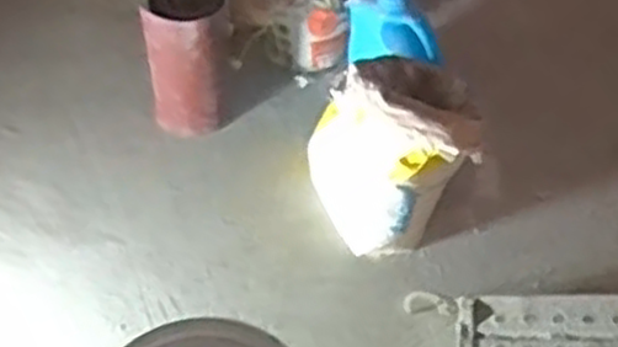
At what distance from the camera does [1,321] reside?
1.686 m

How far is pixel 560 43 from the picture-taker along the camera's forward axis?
2.322 meters

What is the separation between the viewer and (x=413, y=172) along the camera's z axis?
169.5cm

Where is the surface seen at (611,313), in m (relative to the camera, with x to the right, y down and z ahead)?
(0.516, 0.240, 1.559)

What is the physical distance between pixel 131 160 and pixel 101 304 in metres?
0.357

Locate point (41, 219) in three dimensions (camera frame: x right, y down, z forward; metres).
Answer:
(-0.508, 0.088, 1.834)

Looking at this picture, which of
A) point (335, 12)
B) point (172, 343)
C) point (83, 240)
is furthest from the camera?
point (335, 12)

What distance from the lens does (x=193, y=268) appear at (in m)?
1.758

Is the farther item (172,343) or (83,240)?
(83,240)

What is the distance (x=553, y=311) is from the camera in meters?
1.590

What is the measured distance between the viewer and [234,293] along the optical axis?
1711mm

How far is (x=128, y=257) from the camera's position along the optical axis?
181.0cm

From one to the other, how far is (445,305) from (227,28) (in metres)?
0.714

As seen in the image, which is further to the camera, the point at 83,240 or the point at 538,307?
the point at 83,240

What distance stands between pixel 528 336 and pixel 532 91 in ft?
2.739

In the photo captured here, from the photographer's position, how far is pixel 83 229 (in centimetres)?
183.8

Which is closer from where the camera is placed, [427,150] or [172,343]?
[172,343]

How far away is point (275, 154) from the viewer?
187.3 centimetres

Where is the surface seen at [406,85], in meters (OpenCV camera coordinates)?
(0.180, -0.162, 1.701)

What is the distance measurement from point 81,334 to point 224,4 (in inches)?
27.05

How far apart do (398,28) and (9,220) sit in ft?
2.773

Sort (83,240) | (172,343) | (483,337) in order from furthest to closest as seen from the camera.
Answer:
(83,240) → (483,337) → (172,343)

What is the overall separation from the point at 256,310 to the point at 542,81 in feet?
3.233
